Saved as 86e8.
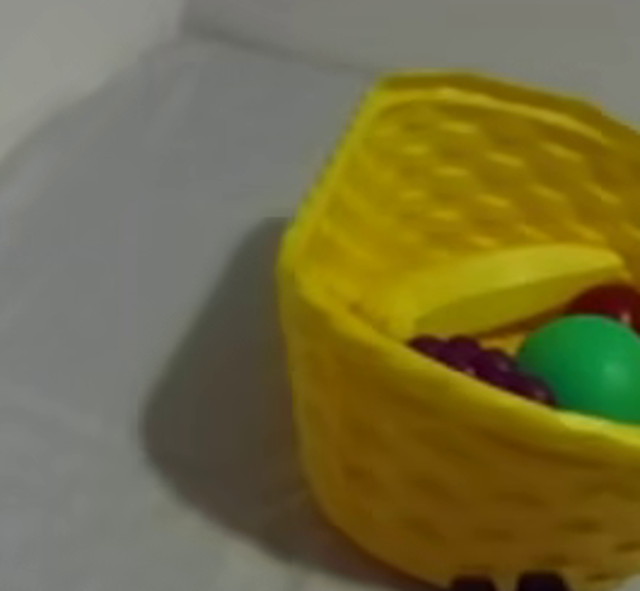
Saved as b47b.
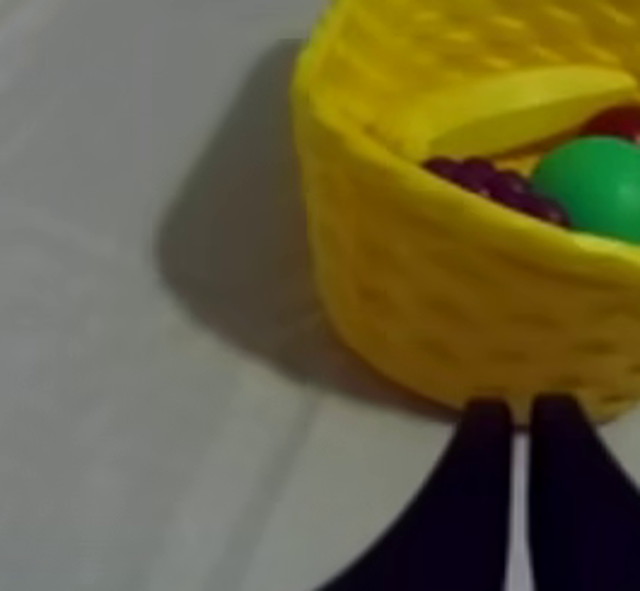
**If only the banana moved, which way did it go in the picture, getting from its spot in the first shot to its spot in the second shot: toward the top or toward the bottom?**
Toward the top

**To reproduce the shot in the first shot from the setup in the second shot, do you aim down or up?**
Up

